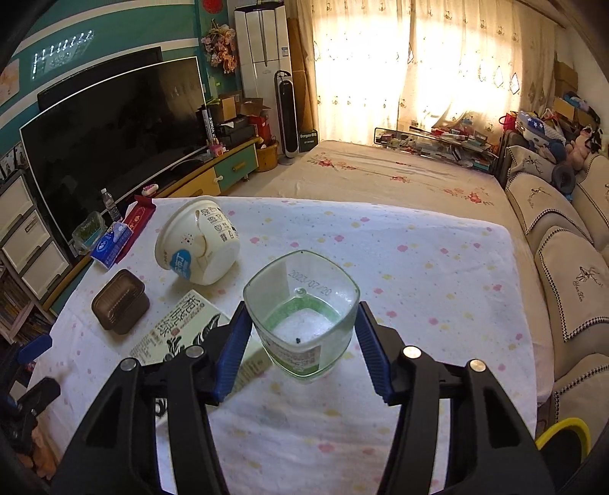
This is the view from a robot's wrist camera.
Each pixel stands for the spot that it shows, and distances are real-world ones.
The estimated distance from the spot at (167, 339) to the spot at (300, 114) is 2.582m.
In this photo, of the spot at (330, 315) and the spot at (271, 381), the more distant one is the spot at (271, 381).
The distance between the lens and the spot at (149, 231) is 0.314m.
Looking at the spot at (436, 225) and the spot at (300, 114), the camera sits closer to the spot at (436, 225).
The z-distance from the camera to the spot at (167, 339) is 0.157m.
